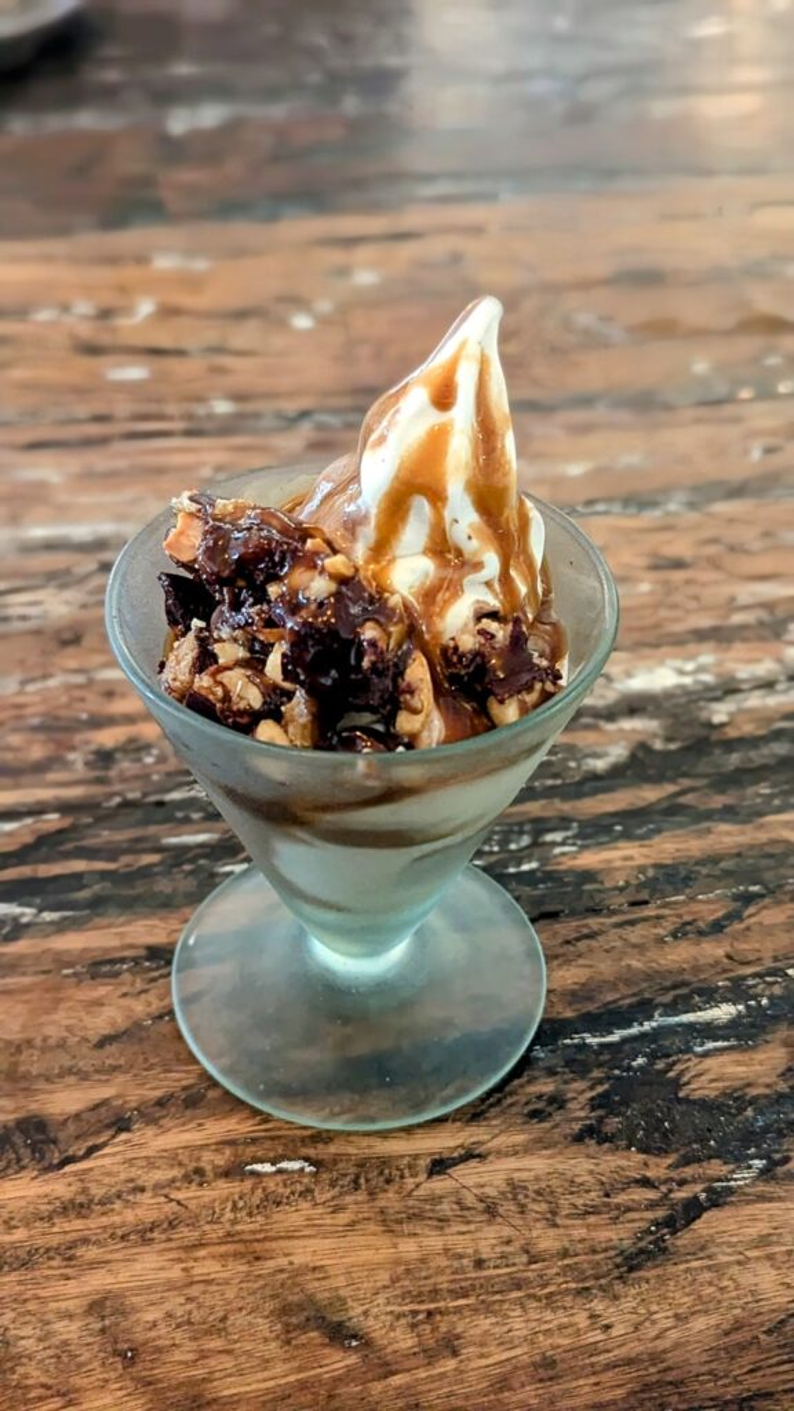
the ice cream inside glass range from camera	33.5 cm
the chopped nut at x=414, y=697 range from camera	33.4 cm
the glass sundae cup range from camera	36.2 cm
the spot at pixel x=142, y=991 range from camera	39.8 cm
